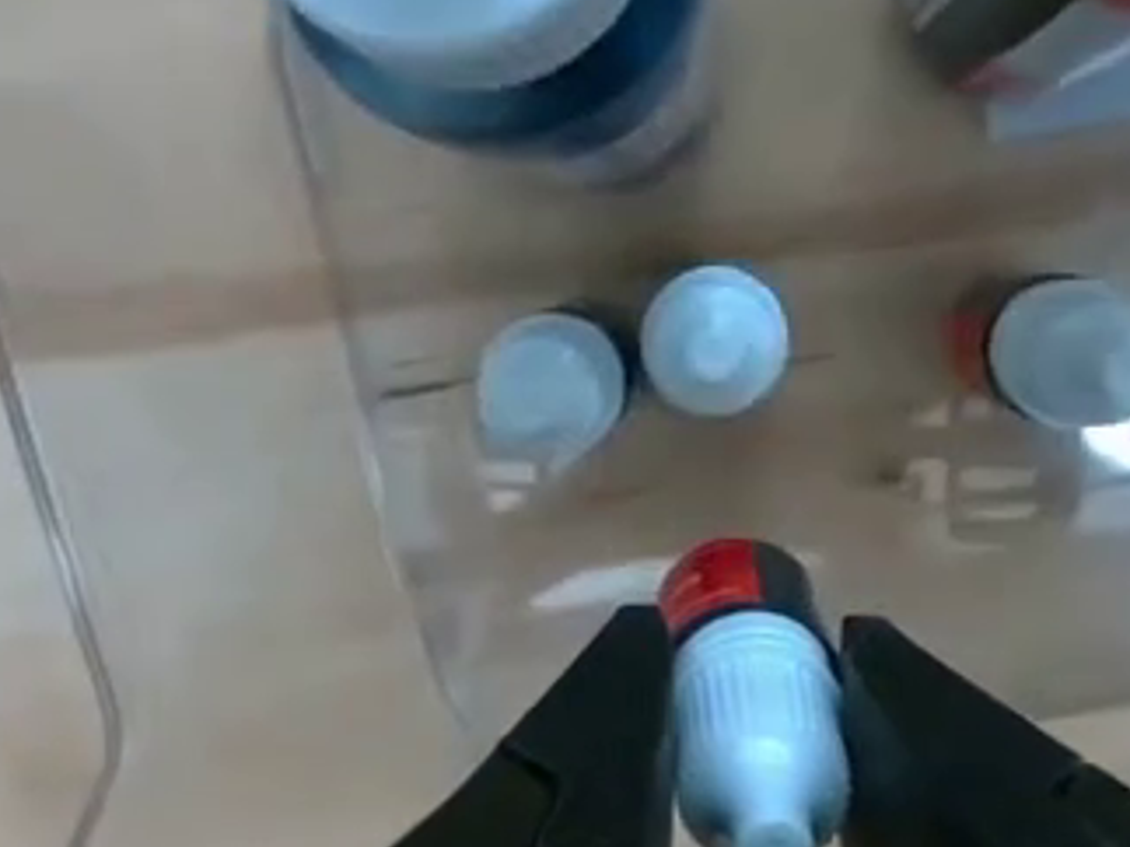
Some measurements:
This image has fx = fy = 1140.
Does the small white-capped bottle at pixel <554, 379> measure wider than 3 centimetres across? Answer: No
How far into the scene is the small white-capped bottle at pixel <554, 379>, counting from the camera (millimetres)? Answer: 129 millimetres
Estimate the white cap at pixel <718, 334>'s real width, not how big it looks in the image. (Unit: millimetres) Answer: 17 millimetres
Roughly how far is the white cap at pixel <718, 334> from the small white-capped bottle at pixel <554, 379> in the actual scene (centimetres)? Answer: 1.9 centimetres
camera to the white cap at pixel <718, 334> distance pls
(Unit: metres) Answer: 0.127 metres
